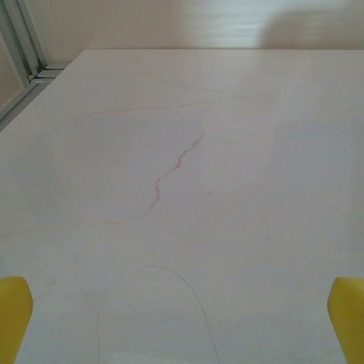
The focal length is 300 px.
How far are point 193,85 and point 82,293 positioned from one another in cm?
26.6

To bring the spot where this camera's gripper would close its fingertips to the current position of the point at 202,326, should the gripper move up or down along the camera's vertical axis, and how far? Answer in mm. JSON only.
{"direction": "down", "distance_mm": 42}

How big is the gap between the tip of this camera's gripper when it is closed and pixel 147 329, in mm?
80

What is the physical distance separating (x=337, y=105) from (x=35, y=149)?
0.306 meters

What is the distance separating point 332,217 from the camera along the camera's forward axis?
0.676ft

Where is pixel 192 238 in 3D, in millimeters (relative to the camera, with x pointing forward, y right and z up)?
(199, 7, -38)

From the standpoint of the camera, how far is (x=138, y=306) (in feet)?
0.548

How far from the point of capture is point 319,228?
7.88 inches

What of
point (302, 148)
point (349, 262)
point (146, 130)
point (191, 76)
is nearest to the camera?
point (349, 262)

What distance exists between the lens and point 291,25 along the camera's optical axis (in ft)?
1.323

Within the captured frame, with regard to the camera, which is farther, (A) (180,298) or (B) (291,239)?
(B) (291,239)

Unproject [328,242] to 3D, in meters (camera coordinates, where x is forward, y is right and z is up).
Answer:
(0.192, 0.093, -0.039)

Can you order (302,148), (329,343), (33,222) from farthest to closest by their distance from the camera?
(302,148)
(33,222)
(329,343)

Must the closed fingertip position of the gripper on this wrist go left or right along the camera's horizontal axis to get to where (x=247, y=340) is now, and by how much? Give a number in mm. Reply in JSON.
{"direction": "right", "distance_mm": 34}

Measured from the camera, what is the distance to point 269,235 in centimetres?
19.8

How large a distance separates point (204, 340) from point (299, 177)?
0.143 m

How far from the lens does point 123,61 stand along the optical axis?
422 mm

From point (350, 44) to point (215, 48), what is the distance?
0.185m

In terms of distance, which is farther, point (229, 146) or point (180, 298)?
point (229, 146)

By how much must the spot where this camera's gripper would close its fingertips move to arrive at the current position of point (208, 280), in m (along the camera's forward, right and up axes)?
(0.084, 0.016, -0.024)

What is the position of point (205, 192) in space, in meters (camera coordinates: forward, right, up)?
(0.229, 0.018, -0.008)

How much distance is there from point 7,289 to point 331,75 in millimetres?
390

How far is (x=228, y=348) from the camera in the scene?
0.150 meters

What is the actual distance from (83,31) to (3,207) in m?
0.330

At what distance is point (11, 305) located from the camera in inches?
3.29

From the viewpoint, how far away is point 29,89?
41.9 cm

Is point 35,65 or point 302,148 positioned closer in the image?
point 302,148
